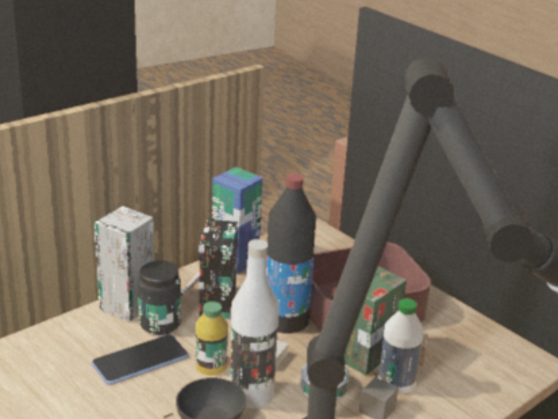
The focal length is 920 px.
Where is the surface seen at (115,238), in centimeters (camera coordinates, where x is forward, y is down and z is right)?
(169.3, 5.2, -29.1)

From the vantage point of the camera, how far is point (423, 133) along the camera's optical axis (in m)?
1.21

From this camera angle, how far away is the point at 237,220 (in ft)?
6.13

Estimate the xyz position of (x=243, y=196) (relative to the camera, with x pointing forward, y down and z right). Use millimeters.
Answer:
(1849, -25, -69)

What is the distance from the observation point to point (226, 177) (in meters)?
1.87

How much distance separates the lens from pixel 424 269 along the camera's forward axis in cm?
207.9

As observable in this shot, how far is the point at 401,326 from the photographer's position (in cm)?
155.7

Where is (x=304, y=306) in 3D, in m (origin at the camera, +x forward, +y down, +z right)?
(1.741, 0.182, 0.048)

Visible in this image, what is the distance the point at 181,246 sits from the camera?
2215 millimetres

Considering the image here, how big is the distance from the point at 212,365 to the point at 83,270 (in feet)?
1.76

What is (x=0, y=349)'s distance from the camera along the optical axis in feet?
5.53

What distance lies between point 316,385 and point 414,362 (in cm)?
25.8

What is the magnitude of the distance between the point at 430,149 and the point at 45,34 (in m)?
1.32

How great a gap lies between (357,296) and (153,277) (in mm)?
490

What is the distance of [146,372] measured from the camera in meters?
1.64

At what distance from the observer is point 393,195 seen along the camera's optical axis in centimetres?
124.8

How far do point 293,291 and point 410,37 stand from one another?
60.2cm

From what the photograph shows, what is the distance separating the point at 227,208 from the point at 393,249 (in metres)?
0.35
